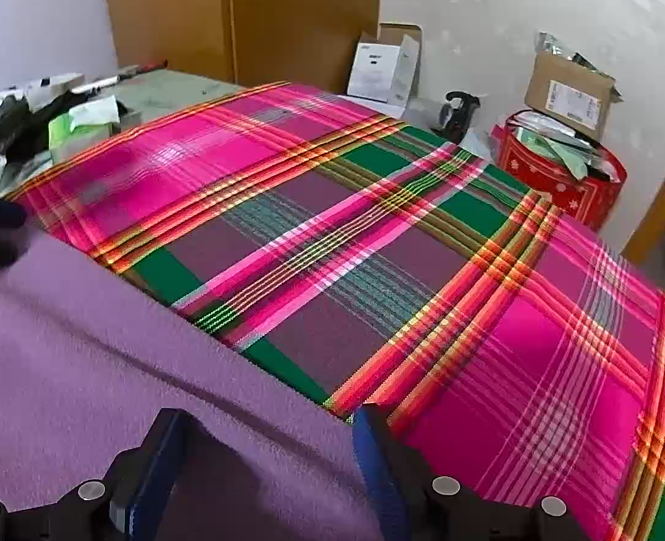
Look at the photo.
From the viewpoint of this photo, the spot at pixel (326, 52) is 969 millimetres away.
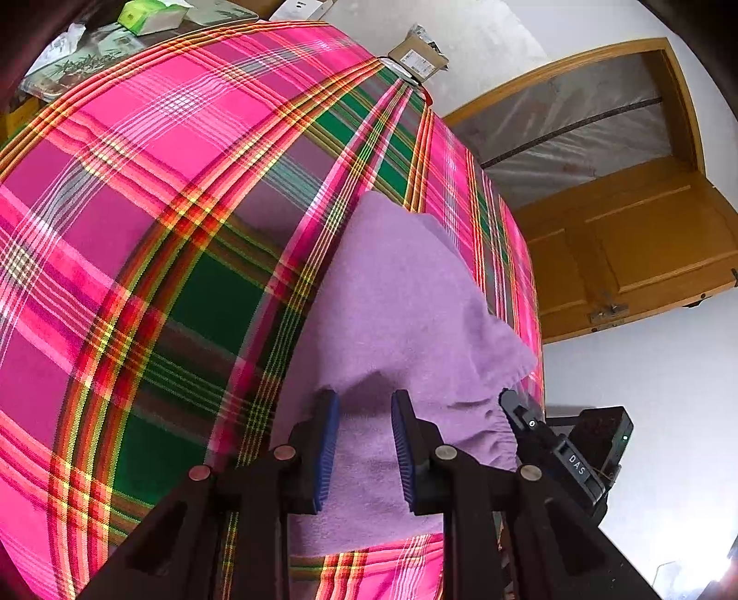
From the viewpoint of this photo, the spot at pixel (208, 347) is 110 millimetres away.
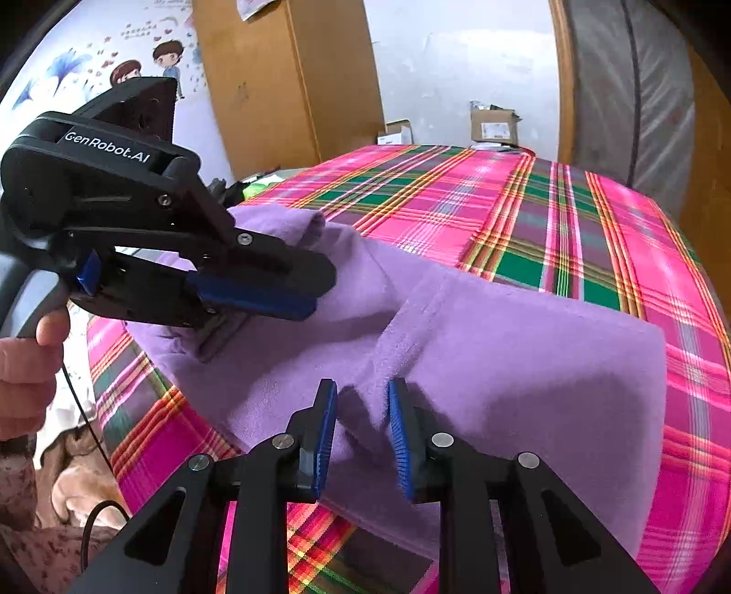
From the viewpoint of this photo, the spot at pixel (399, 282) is 182 millimetres away.
